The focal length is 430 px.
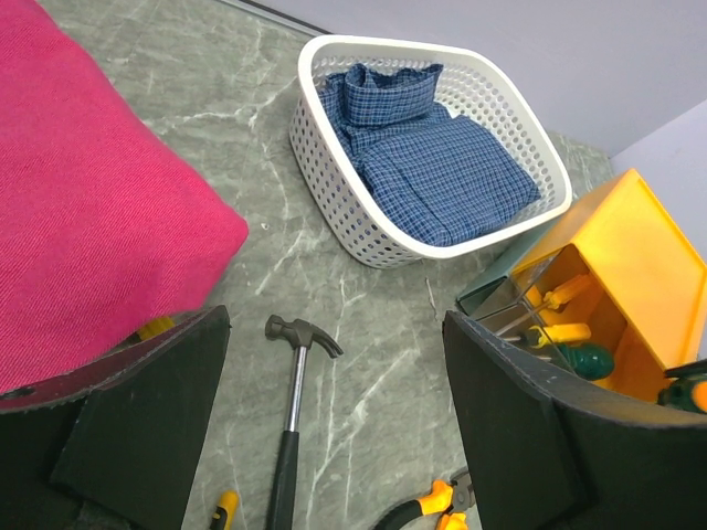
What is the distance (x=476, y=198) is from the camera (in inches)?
19.30

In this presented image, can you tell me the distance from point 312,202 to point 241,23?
0.759 ft

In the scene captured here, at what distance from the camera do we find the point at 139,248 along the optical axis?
24.0 centimetres

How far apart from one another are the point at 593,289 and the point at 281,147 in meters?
0.369

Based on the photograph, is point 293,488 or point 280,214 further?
point 280,214

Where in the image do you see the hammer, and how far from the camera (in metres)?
(289, 431), 0.313 metres

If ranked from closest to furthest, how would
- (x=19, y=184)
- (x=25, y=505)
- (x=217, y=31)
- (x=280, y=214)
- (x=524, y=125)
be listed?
(x=25, y=505), (x=19, y=184), (x=280, y=214), (x=217, y=31), (x=524, y=125)

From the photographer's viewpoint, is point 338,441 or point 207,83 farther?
point 207,83

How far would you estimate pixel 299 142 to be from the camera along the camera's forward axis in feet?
1.344

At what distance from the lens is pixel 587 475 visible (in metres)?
0.060

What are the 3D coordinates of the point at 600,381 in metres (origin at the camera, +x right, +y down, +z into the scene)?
(0.243, 0.111, 0.420)

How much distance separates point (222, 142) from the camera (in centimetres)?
39.9

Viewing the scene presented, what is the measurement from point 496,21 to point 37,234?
1.916 ft

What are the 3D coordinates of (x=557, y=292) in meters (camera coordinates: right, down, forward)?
(0.195, 0.023, 0.410)

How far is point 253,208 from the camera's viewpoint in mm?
388

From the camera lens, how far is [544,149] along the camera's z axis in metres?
0.556

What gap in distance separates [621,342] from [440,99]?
0.372 meters

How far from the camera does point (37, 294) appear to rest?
0.222 metres
